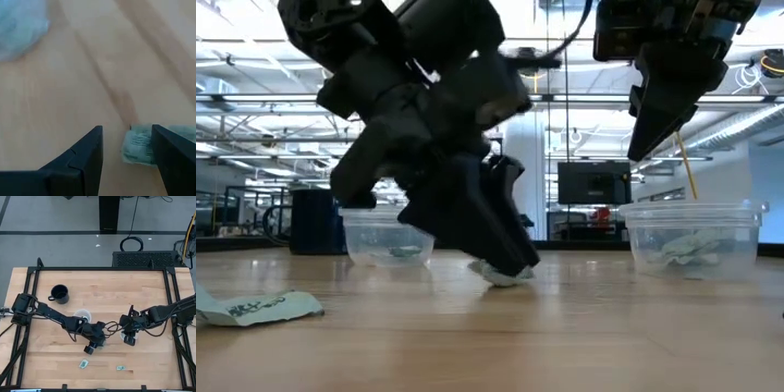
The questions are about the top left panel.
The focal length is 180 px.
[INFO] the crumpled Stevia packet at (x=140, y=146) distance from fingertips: 1.3 centimetres
